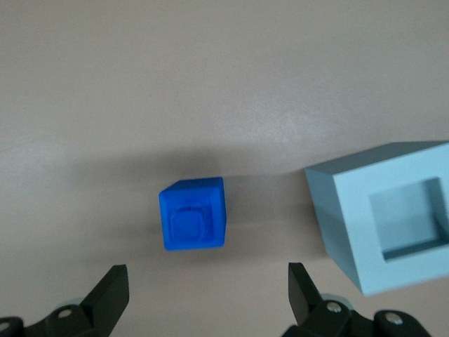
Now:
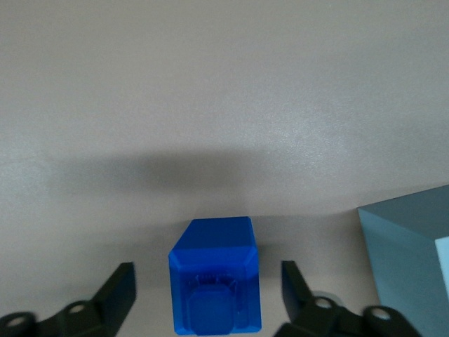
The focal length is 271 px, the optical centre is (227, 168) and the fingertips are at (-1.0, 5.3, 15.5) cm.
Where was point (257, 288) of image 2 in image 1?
[222, 218]
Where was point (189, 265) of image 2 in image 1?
[172, 199]
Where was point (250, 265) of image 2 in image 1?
[214, 198]
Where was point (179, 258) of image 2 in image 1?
[166, 196]
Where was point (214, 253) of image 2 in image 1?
[189, 193]
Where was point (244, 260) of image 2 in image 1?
[210, 195]
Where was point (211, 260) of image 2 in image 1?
[187, 197]
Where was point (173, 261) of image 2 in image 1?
[162, 198]
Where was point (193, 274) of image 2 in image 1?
[176, 205]
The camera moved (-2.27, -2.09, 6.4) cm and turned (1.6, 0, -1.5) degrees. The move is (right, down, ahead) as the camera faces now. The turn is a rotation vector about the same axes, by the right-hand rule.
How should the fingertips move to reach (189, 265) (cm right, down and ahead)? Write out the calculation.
Match in image 1: (172, 199)
Lens distortion: small
Without the rotation = (172, 199) rotated by (-1.6, 0, 1.5) degrees = (171, 205)
Disparity in y = 205 - 265 = -60 px
Pixels from centre = 205 - 168 = 37 px
Depth = (focal length * move down - pixels from centre * move ahead) / disparity = (271 * (-2.09) - 37 * 6.4) / (-60) = (-566.39 - 236.8) / (-60) = -803.19 / (-60) = 13.4 cm
Right of the camera = (x - centre x) * depth / focal length = (189 - 227) * 13.4 / 271 = -1.9 cm
Down from the camera = (y - centre y) * depth / focal length = (265 - 168) * 13.4 / 271 = 4.8 cm
Offset = (right, down, depth) - fingertips = (-1.9, 4.8, 13.4) - (-1.0, 5.3, 15.5) = (-0.9, -0.5, -2.1) cm
Is that point where the fingertips would close? yes
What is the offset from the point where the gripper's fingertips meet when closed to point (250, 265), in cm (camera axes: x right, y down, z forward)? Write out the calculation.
Match in image 1: (214, 198)
Lens distortion: small
Without the rotation = (214, 198) rotated by (-1.6, 0, 1.5) degrees = (213, 205)
Disparity in y = 205 - 265 = -60 px
Pixels from centre = 205 - 168 = 37 px
Depth = (focal length * move down - pixels from centre * move ahead) / disparity = (271 * (-2.09) - 37 * 6.4) / (-60) = (-566.39 - 236.8) / (-60) = -803.19 / (-60) = 13.4 cm
Right of the camera = (x - centre x) * depth / focal length = (250 - 227) * 13.4 / 271 = 1.1 cm
Down from the camera = (y - centre y) * depth / focal length = (265 - 168) * 13.4 / 271 = 4.8 cm
Offset = (right, down, depth) - fingertips = (1.1, 4.8, 13.4) - (-1.0, 5.3, 15.5) = (2.1, -0.5, -2.1) cm
Is that point where the fingertips would close? maybe
